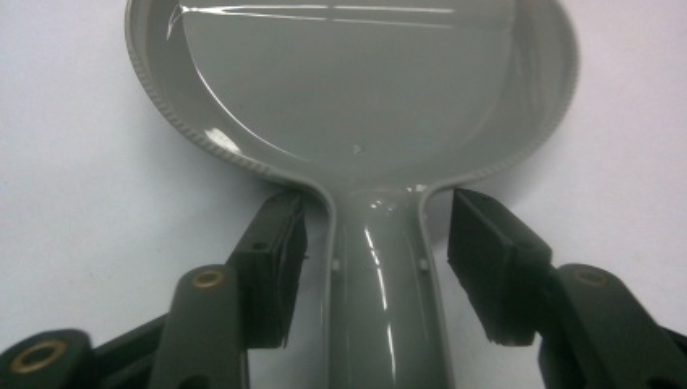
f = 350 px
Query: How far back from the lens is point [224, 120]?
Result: 13.6 cm
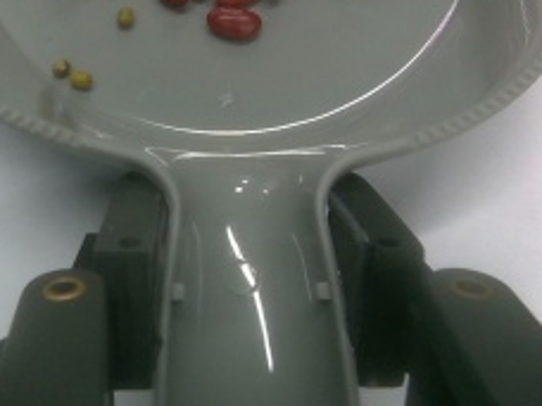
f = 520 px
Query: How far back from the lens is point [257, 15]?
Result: 13.9 cm
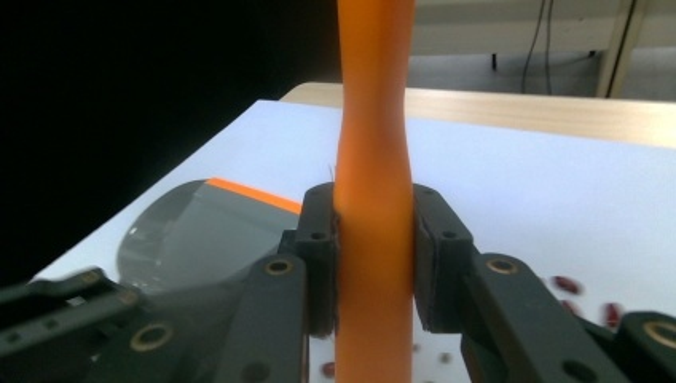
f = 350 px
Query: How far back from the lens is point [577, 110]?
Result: 37.2 cm
